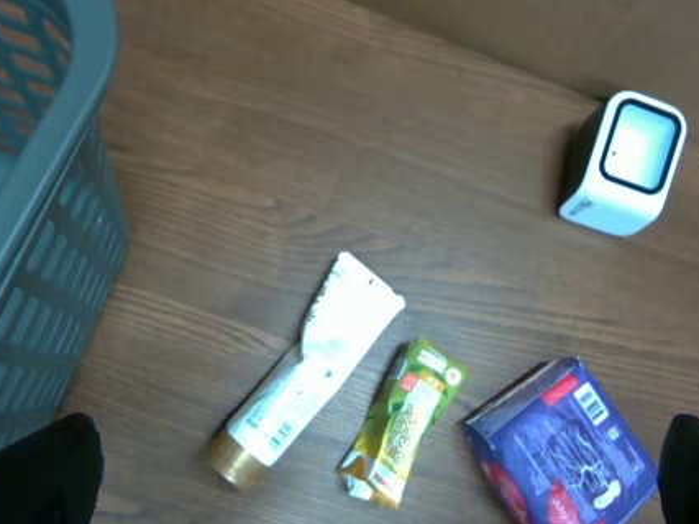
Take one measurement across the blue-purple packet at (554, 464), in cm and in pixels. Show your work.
Actual size ~ 12.7 cm
Endpoints: (503, 500), (622, 418)
Size in the image = sqrt((622 - 503)**2 + (500 - 418)**2) = 145 px
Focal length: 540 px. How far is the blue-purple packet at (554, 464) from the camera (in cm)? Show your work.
Distance = focal length * actual size / size in the image = 540 * 12.7 / 145 = 47.3 cm
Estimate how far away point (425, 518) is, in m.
0.465
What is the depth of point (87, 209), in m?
0.313
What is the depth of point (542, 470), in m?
0.436
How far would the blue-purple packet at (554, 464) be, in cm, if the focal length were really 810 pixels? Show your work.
Distance = focal length * actual size / size in the image = 810 * 12.7 / 145 = 70.9 cm
